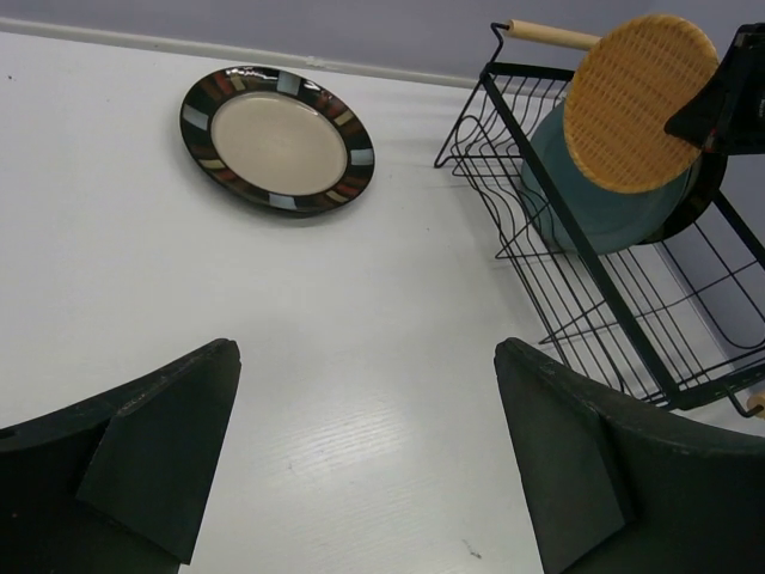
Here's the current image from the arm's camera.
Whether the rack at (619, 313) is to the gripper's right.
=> yes
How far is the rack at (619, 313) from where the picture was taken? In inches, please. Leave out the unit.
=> 16.9
